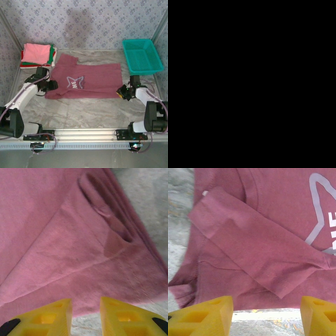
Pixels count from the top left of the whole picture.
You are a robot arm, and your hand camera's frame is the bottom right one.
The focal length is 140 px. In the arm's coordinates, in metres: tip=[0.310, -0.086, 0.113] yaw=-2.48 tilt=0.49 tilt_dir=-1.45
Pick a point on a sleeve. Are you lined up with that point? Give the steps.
Sleeve: at (256, 255)
Where the gripper would land: (247, 276)
Error right in the image ≈ 0.012 m
Error up in the image ≈ 0.027 m
Image right, in the arm's axes = (cos(yaw), sin(yaw)) = (cos(-2.48), sin(-2.48)) = (-0.789, -0.614)
Image up, in the arm's axes = (-sin(yaw), cos(yaw)) = (0.614, -0.789)
Move = error right × image right + error up × image up = 0.012 × (-0.789, -0.614) + 0.027 × (0.614, -0.789) = (0.007, -0.029) m
Goal = tip + move = (0.310, -0.086) + (0.007, -0.029) = (0.317, -0.115) m
Length of the move = √(0.007² + (-0.029)²) = 0.030 m
Lined up (within 0.02 m)? 0.030 ≥ 0.02, so no
